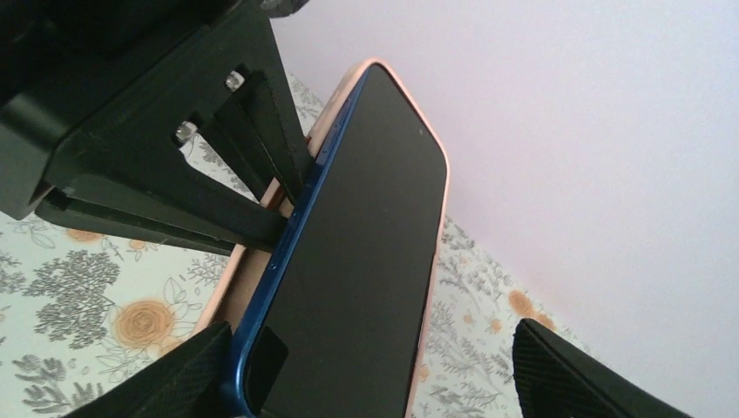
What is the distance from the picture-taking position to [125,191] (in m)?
0.076

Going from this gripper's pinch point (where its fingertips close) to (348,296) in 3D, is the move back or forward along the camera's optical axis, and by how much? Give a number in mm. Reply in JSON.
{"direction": "forward", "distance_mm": 20}

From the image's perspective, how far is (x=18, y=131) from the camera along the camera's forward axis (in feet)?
0.208

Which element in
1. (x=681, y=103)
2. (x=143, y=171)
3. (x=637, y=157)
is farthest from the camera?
(x=637, y=157)

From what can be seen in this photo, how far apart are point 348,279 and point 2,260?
326 millimetres

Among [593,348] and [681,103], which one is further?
[593,348]

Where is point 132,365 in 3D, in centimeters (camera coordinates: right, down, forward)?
(-18.0, 11.5, 27.9)

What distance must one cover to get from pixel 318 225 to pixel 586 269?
462 mm

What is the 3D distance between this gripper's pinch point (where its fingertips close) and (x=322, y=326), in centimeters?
1.8

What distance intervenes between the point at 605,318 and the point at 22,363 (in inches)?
23.05

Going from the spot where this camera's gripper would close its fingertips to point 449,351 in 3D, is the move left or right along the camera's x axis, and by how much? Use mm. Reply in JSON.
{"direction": "right", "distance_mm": 83}

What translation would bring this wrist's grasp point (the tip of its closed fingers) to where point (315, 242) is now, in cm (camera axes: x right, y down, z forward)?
(-1.8, -2.5, 1.4)

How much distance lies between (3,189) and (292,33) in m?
0.579

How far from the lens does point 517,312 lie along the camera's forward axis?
489 millimetres

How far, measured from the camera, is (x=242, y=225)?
0.098 metres

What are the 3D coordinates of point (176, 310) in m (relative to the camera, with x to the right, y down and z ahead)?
(-0.166, 0.084, 0.317)

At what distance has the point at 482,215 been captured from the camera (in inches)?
20.61

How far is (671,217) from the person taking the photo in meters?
0.392

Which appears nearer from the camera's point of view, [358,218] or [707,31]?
[358,218]

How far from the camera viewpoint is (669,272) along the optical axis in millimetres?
414

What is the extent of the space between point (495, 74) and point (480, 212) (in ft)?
0.600

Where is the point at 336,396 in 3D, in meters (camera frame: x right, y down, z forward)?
(-0.009, 0.051, 0.103)

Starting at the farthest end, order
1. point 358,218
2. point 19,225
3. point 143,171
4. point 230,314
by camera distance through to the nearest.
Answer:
point 19,225 > point 358,218 > point 230,314 > point 143,171

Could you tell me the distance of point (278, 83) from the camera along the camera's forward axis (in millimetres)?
110

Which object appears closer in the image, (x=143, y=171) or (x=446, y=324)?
(x=143, y=171)

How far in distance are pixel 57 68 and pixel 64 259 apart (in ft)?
1.040

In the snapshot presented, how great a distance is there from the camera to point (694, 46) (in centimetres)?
33.1
